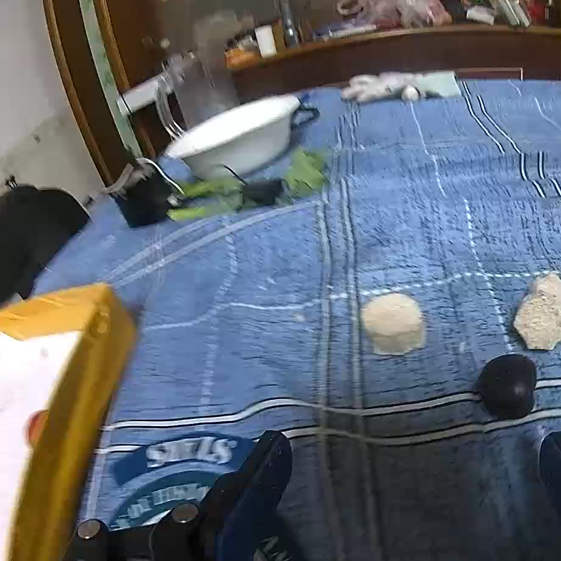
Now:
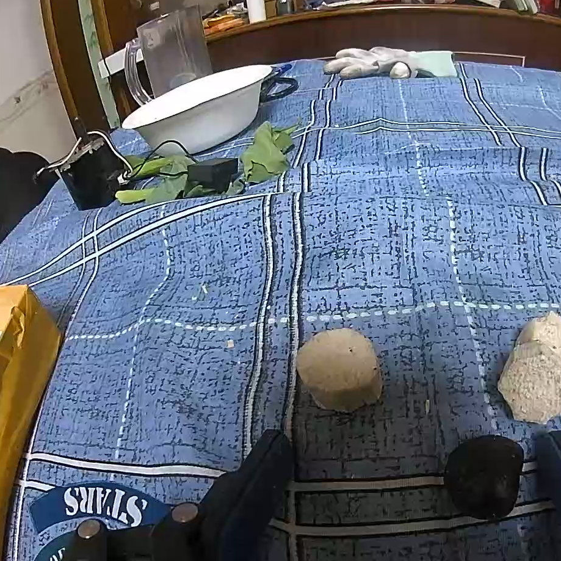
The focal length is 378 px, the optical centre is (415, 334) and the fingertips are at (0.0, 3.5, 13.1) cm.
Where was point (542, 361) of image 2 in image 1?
[544, 300]
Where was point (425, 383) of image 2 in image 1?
[458, 331]
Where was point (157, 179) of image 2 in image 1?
[209, 198]
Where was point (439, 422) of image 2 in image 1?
[472, 356]
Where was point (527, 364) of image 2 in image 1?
[533, 304]
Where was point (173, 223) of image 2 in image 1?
[237, 231]
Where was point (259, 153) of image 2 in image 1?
[300, 173]
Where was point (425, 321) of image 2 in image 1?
[454, 288]
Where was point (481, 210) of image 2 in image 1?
[491, 204]
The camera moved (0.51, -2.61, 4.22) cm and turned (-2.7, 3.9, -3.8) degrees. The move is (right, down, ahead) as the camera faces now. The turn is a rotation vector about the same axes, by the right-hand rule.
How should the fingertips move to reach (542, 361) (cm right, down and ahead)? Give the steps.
In image 1: (544, 300)
Lens distortion: small
Corrected for the turn = (544, 300) rotated by (2.7, -3.9, 3.8) degrees = (519, 291)
Disparity in y = 291 - 361 = -70 px
Pixels from centre = 291 - 334 = -43 px
Depth = (focal length * move down - pixels from centre * move ahead) / disparity = (378 * (-2.61) - (-43) * 4.22) / (-70) = (-986.58 - (-181.46)) / (-70) = -805.12 / (-70) = 11.5 cm
Right of the camera = (x - centre x) * depth / focal length = (542 - 415) * 11.5 / 378 = 3.9 cm
Down from the camera = (y - centre y) * depth / focal length = (361 - 334) * 11.5 / 378 = 0.8 cm
Offset = (right, down, depth) - fingertips = (3.9, 0.8, 11.5) - (0.0, 3.5, 13.1) = (3.9, -2.7, -1.6) cm
Would the fingertips close on that exact spot? no
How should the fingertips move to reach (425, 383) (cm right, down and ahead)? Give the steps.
In image 1: (458, 331)
Lens distortion: small
Corrected for the turn = (458, 331) rotated by (2.7, -3.9, 3.8) degrees = (433, 315)
Disparity in y = 315 - 383 = -68 px
Pixels from centre = 315 - 334 = -19 px
Depth = (focal length * move down - pixels from centre * move ahead) / disparity = (378 * (-2.61) - (-19) * 4.22) / (-68) = (-986.58 - (-80.18)) / (-68) = -906.4 / (-68) = 13.3 cm
Right of the camera = (x - centre x) * depth / focal length = (425 - 415) * 13.3 / 378 = 0.4 cm
Down from the camera = (y - centre y) * depth / focal length = (383 - 334) * 13.3 / 378 = 1.7 cm
Offset = (right, down, depth) - fingertips = (0.4, 1.7, 13.3) - (0.0, 3.5, 13.1) = (0.4, -1.8, 0.2) cm
Would the fingertips close on that exact spot? maybe
